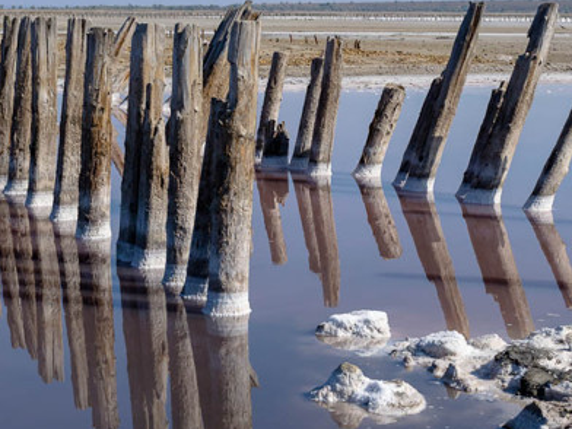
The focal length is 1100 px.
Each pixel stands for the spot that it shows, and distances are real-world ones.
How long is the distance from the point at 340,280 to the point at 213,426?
140 inches

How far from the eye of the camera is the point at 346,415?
6428 mm

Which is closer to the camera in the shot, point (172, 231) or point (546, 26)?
point (172, 231)

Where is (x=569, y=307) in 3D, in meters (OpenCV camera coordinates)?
(2.31, 0.75, 8.90)

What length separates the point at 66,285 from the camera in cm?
932

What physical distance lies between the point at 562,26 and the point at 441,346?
68.4 m

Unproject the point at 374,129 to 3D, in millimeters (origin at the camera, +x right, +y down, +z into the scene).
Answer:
(1177, -1138, 14611)

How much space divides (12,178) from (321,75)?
4529mm

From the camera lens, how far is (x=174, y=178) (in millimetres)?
8765

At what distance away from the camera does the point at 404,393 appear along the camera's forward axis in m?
6.56

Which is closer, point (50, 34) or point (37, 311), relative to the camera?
point (37, 311)

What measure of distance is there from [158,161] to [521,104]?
4883mm

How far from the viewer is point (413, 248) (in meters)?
11.1

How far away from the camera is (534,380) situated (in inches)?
262

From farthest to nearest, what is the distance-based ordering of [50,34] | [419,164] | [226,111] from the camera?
[419,164]
[50,34]
[226,111]

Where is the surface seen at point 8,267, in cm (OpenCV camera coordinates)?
(-252, 48, 996)

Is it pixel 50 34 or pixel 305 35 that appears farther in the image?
pixel 305 35

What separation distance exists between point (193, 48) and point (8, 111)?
4.67 m

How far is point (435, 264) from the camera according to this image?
409 inches

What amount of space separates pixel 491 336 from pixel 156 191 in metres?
3.23

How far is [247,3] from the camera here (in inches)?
412

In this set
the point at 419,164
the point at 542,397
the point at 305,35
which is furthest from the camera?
the point at 305,35

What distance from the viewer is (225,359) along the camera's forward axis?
7.46m
